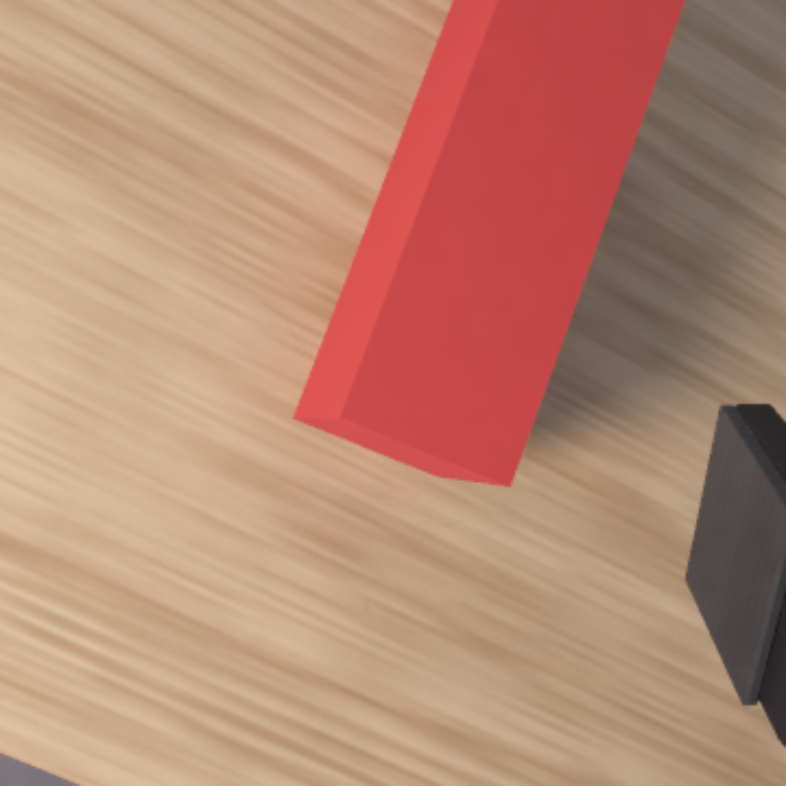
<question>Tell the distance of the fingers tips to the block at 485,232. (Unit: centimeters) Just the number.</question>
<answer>17.2</answer>
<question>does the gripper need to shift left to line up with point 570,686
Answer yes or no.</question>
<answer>No</answer>
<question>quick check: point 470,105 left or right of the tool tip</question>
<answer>right</answer>
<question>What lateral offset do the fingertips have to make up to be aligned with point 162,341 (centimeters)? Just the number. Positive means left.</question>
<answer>3.6</answer>
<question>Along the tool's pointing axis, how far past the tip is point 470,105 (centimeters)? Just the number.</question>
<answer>17.8</answer>
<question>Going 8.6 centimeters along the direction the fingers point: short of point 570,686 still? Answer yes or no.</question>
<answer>Yes</answer>
